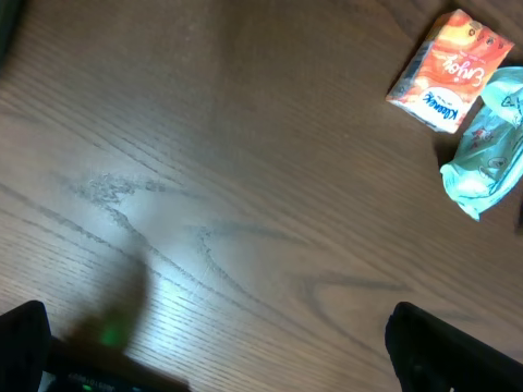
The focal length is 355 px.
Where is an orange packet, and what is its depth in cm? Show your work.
Position in the image: (448, 71)
Opposite edges: (417, 50), (480, 92)
Span in pixels = √((480 - 417)² + (92 - 50)²) = 76 px
Physical span ≈ 5.5 cm
Depth = focal length × physical span / span in pixels = 355 × 5.5 / 76 = 25.7 cm
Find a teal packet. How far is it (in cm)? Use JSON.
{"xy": [497, 142], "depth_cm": 27.5}
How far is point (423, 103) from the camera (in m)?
0.260
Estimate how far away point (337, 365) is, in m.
0.362
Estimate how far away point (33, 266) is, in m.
0.321
